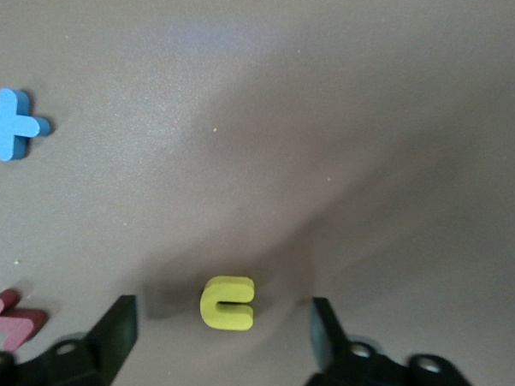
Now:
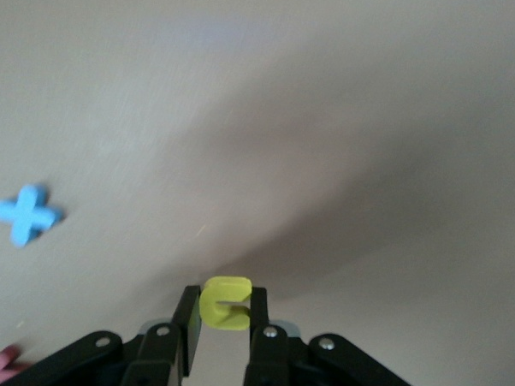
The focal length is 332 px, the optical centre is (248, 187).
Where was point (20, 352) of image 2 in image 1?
[19, 296]
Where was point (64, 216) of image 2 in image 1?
[53, 129]
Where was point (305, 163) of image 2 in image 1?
[336, 32]
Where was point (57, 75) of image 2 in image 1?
out of view
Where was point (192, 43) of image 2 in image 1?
out of view
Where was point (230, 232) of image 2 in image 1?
[250, 130]
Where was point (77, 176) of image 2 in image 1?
[64, 76]
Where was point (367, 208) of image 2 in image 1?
[418, 84]
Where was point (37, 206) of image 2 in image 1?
[19, 113]
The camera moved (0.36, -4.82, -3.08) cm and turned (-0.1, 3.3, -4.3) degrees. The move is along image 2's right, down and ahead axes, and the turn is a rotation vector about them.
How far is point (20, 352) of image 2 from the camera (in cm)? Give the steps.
Match in image 1: (19, 296)
Lens distortion: small
Corrected for the turn = (19, 296) rotated by (0.1, -3.3, 4.3) degrees = (-18, 281)
Shift in y = 281 − 352 = -71 px
Pixels from centre = 281 − 187 = 94 px
Depth = (focal length × move down − pixels from centre × move ahead) ÷ shift = (332 × (-4.82) − 94 × (-3.08)) ÷ (-71) = (-1600.24 − (-289.52)) ÷ (-71) = -1310.72 ÷ (-71) = 18.5 cm
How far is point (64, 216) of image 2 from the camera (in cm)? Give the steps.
Match in image 1: (53, 129)
Lens distortion: small
Corrected for the turn = (53, 129) rotated by (0.1, -3.3, 4.3) degrees = (31, 111)
Shift in y = 111 − 216 = -105 px
Pixels from centre = 111 − 187 = -76 px
Depth = (focal length × move down − pixels from centre × move ahead) ÷ shift = (332 × (-4.82) − (-76) × (-3.08)) ÷ (-105) = (-1600.24 − 234.08) ÷ (-105) = -1834.32 ÷ (-105) = 17.5 cm
